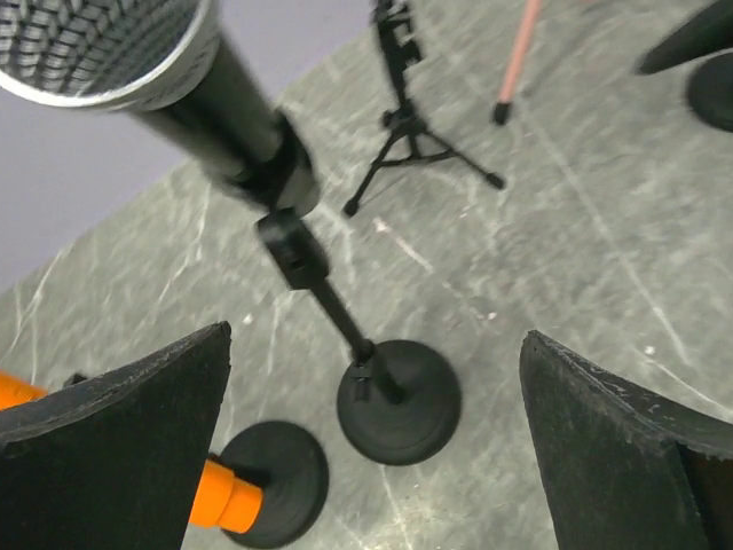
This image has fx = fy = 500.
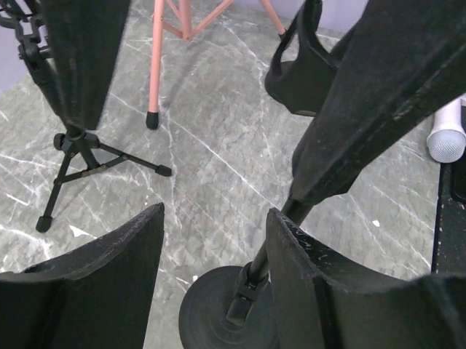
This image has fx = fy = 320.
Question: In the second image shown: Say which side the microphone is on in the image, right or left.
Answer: Right.

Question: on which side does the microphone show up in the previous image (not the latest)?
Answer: Left.

